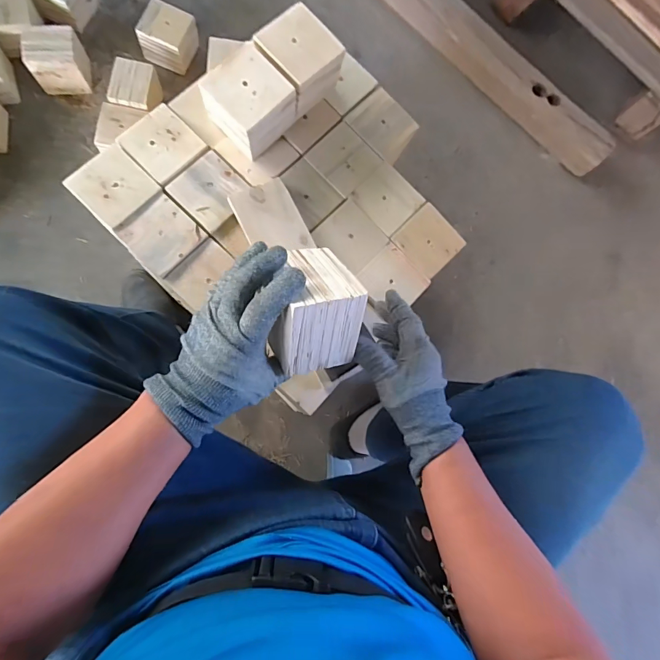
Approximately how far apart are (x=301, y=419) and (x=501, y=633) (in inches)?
21.13

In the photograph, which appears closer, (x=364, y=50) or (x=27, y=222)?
(x=27, y=222)

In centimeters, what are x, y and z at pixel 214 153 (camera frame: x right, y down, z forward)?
(-16.7, -25.5, 57.1)

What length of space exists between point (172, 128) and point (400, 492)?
22.83 inches

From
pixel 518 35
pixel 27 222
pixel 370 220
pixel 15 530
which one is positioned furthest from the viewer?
pixel 518 35

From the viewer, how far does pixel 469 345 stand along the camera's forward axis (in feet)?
2.99

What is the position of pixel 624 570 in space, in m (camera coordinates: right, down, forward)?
(0.692, 0.565, 0.925)

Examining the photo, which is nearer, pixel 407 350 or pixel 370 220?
pixel 407 350

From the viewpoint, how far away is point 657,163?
1.04 metres

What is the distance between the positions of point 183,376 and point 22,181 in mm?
754

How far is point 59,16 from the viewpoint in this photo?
82.7 cm

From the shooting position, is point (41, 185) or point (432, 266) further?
point (41, 185)

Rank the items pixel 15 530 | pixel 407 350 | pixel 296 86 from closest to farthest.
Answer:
pixel 15 530 < pixel 407 350 < pixel 296 86

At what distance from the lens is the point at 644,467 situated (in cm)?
96.2

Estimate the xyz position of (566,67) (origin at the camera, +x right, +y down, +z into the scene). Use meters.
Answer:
(0.648, -0.719, 1.078)

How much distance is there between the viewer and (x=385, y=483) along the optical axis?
483 mm

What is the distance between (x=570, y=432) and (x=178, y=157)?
627 mm

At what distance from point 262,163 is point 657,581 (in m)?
1.26

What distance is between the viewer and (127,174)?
0.55 meters

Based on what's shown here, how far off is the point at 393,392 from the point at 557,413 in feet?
0.72

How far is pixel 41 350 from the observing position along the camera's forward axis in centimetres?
34.7

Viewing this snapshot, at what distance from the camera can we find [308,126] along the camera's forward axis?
0.60 metres

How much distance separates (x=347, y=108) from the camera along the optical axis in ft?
2.02
